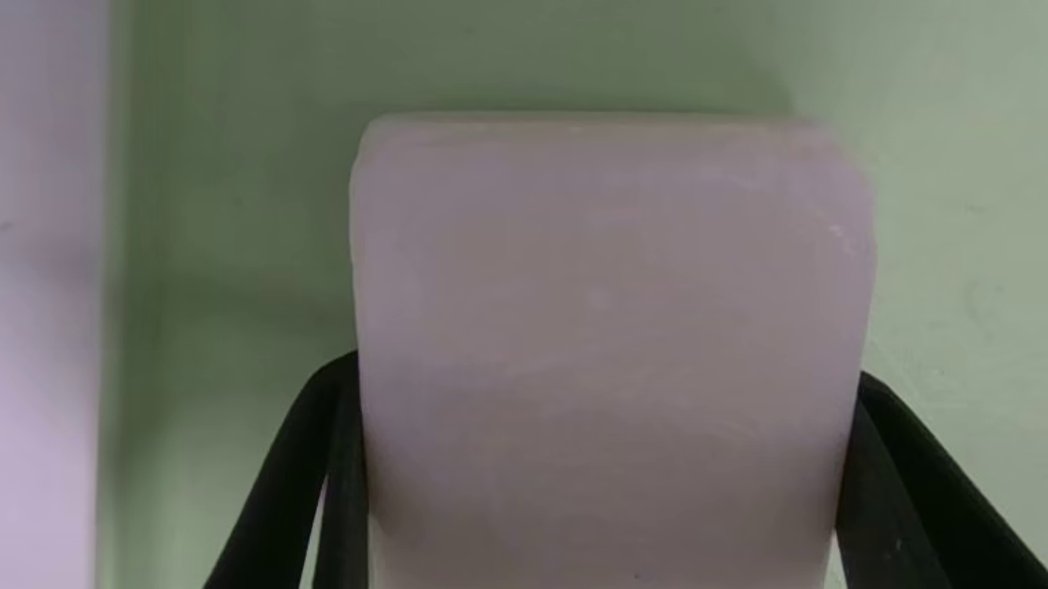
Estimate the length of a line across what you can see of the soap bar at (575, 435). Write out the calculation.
Physical span ≈ 6.1 cm
Endpoints: (367, 435), (846, 435)
Apparent span = 846 - 367 = 479 px
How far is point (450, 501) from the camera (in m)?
0.114
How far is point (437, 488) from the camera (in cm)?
11.4
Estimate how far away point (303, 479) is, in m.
0.106
